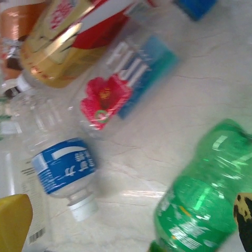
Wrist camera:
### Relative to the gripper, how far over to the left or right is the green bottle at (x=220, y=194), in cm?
right 6.3 centimeters

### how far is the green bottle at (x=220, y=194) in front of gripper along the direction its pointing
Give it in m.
0.041 meters

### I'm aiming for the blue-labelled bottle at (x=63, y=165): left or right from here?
left

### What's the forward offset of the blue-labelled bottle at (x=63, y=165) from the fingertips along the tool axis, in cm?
11.0 centimeters

